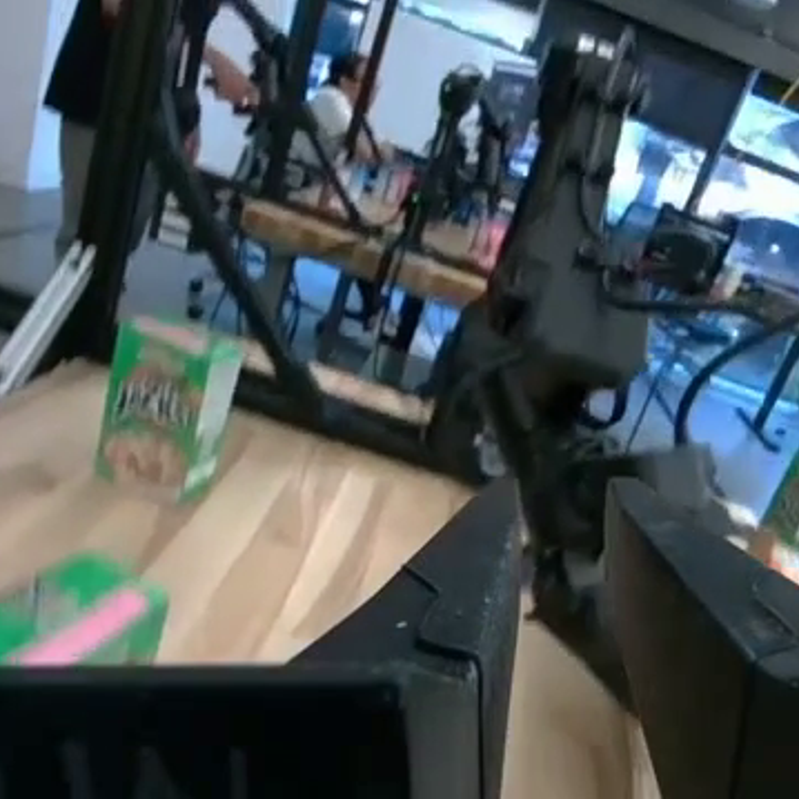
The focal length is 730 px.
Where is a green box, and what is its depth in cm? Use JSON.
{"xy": [174, 372], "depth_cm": 50.0}
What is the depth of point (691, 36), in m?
4.126
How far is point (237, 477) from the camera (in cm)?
59.3
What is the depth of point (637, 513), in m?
0.093
